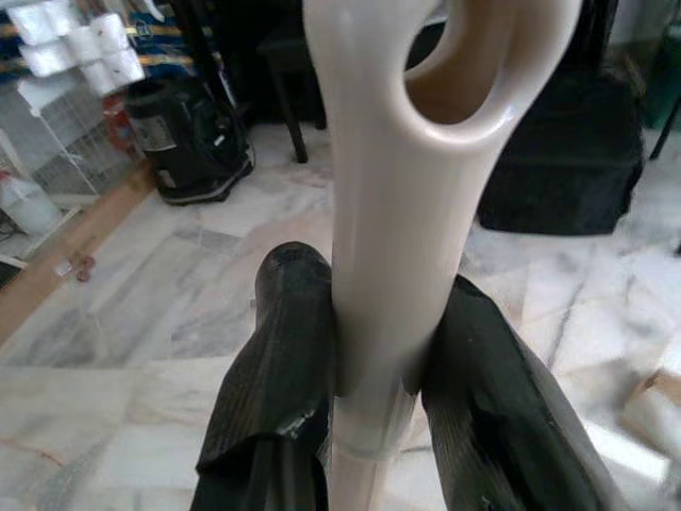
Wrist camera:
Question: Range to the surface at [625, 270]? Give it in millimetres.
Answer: 959

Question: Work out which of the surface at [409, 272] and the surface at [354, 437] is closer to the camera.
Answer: surface at [409, 272]

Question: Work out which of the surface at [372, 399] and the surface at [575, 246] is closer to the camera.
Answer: surface at [372, 399]

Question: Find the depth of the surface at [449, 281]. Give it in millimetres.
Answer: 72

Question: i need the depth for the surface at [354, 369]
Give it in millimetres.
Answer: 81

